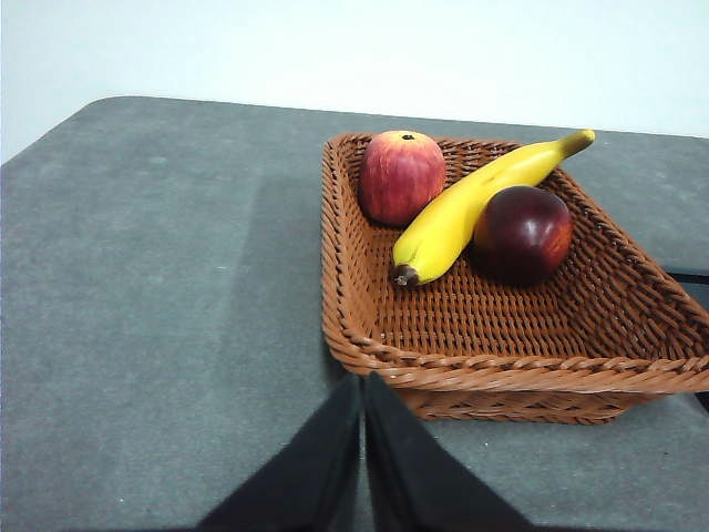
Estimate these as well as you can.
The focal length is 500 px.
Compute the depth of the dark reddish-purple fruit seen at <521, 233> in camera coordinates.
32.9cm
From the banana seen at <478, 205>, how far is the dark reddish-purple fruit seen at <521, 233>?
5.1cm
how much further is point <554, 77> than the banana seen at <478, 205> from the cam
32.4cm
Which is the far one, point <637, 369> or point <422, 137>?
Point <422, 137>
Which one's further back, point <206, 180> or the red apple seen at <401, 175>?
Point <206, 180>
